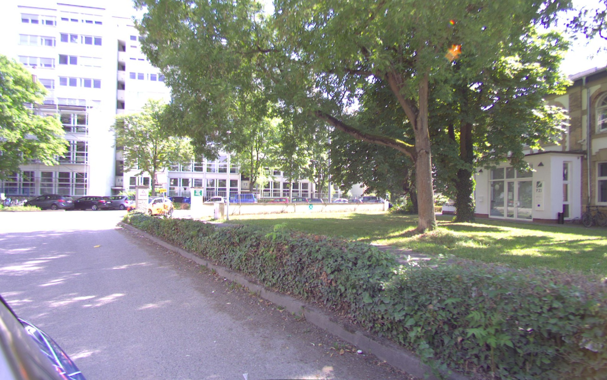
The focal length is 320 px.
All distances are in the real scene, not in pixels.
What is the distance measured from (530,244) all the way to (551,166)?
38.0 ft

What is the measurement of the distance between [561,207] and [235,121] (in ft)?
59.4

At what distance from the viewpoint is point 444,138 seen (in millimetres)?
14315

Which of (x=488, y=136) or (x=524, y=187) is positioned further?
(x=524, y=187)

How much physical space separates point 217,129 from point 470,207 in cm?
1311

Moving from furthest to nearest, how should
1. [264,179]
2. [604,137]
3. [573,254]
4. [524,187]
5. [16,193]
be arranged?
[264,179] → [16,193] → [524,187] → [604,137] → [573,254]

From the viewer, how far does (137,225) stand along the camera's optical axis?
41.7ft

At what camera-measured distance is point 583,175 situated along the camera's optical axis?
1699cm

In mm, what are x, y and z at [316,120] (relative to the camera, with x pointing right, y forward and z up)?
(506, 9193, 1931)

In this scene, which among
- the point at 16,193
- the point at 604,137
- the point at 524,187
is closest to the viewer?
the point at 604,137

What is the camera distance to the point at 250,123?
48.2ft

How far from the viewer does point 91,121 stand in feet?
127

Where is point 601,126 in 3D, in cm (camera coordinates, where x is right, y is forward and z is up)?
(1601, 1667, 318)

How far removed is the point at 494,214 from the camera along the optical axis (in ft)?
75.2

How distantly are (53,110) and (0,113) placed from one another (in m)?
13.0

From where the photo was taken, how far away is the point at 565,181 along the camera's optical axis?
668 inches

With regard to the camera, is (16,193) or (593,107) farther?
(16,193)

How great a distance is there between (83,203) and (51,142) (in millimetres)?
6246

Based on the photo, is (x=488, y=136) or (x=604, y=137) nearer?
(x=488, y=136)

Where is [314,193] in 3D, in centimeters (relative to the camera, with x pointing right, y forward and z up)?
(311, 6268, -84)

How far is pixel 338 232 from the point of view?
10666 millimetres

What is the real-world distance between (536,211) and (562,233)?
831 cm

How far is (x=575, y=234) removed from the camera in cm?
1013
